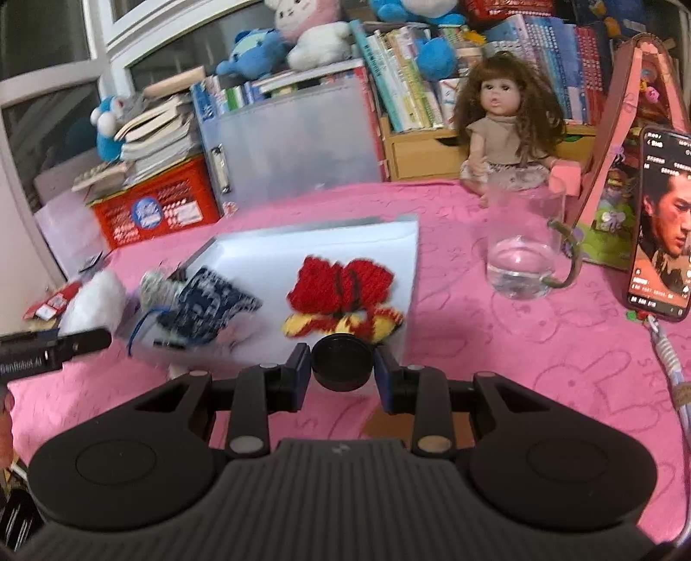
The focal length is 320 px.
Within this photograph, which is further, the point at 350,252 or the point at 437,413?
the point at 350,252

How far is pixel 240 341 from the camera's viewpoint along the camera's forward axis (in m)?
0.28

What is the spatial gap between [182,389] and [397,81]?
0.64 meters

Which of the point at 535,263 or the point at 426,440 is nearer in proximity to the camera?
the point at 426,440

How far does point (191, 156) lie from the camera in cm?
57.0

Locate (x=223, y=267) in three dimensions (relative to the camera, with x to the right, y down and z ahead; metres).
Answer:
(-0.164, -0.011, 0.427)

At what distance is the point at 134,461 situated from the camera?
43mm

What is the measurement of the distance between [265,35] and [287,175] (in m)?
0.32

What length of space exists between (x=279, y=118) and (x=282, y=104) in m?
0.03

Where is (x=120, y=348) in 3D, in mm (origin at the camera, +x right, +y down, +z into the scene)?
(-274, 92, 324)

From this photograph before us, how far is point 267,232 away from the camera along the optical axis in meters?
0.43

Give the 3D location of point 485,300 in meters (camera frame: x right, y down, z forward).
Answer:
(0.130, 0.023, 0.270)

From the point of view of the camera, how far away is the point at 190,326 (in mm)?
273

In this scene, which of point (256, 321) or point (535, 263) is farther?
point (256, 321)

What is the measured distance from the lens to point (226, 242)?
1.513ft

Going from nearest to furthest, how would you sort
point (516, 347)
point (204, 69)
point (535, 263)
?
point (516, 347) < point (535, 263) < point (204, 69)

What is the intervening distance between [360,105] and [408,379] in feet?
1.77

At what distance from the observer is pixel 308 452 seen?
54 mm

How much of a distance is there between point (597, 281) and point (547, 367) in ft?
0.44

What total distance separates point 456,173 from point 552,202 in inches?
14.57

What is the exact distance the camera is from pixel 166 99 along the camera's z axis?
0.55m

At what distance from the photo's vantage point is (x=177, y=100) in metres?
0.51

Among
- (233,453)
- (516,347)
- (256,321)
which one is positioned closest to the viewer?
(233,453)
